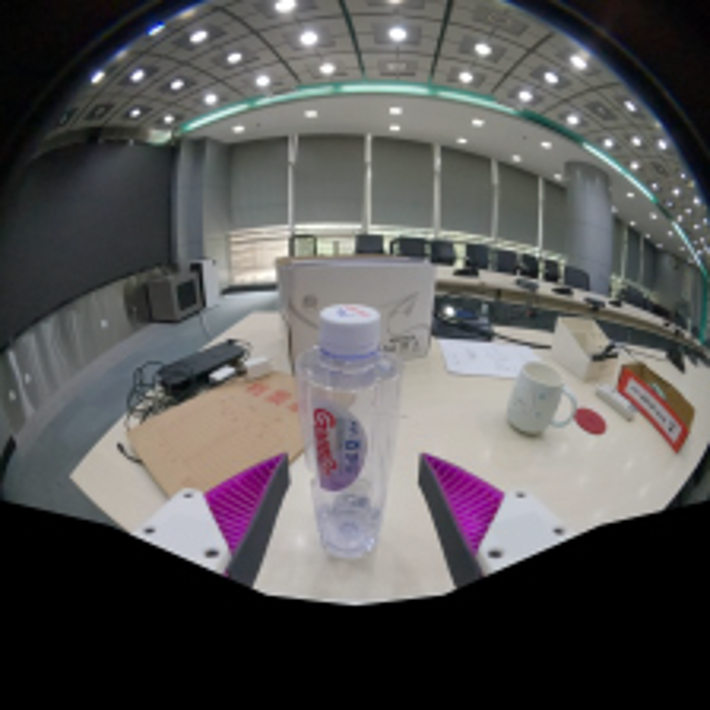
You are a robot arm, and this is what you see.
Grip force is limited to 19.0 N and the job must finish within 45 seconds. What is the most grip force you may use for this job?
19.0 N
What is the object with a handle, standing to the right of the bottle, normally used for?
It is a mug, normally used for drinking hot or cold beverages.
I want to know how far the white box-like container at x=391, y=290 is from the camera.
540 millimeters
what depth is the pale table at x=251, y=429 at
394 millimeters
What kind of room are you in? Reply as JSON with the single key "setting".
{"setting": "meeting room"}
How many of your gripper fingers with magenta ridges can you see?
You can see two gripper fingers with magenta ridges.
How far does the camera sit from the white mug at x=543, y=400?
344 millimeters
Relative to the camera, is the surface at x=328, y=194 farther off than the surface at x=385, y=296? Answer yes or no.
yes
